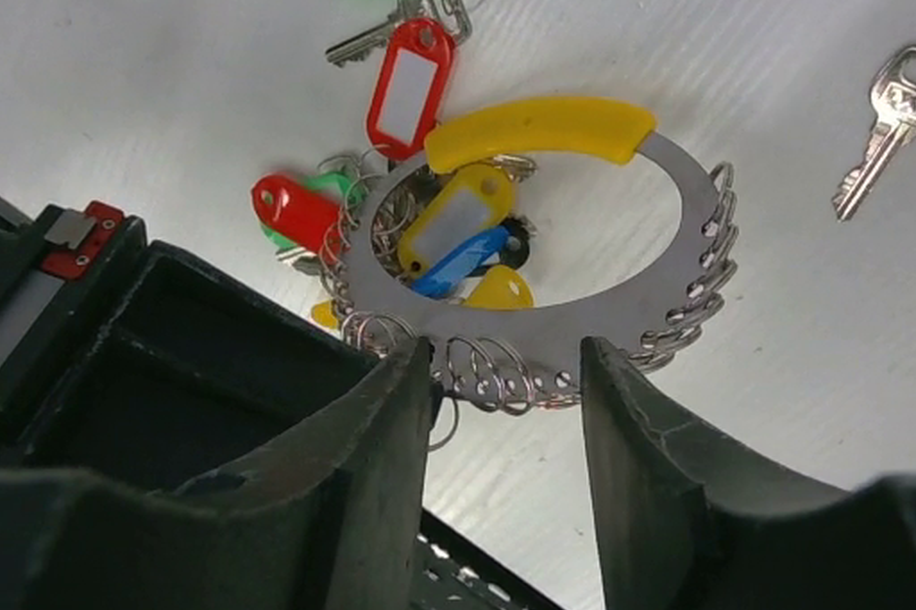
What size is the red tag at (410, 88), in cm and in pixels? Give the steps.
Actual size ≈ 4.7 cm
Edge pixels: (390, 157), (430, 20)
Size in the image = √((430 - 390)² + (157 - 20)²) = 143 px
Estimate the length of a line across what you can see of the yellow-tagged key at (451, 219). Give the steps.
Actual size ≈ 4.4 cm
Edge pixels: (402, 262), (505, 173)
Size in the image = √((505 - 402)² + (262 - 173)²) = 136 px
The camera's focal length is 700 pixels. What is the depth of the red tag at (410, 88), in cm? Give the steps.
Distance from the camera = focal length × actual size / size in the image = 700 × 4.7 / 143 = 23.0 cm
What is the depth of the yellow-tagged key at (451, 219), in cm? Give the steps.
Distance from the camera = focal length × actual size / size in the image = 700 × 4.4 / 136 = 22.6 cm
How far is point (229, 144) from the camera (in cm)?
26.4
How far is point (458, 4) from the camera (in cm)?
21.9
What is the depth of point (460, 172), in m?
0.224
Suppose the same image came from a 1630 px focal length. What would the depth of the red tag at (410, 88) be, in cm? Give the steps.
Distance from the camera = focal length × actual size / size in the image = 1630 × 4.7 / 143 = 53.6 cm
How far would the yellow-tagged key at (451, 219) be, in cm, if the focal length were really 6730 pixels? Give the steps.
Distance from the camera = focal length × actual size / size in the image = 6730 × 4.4 / 136 = 217.7 cm
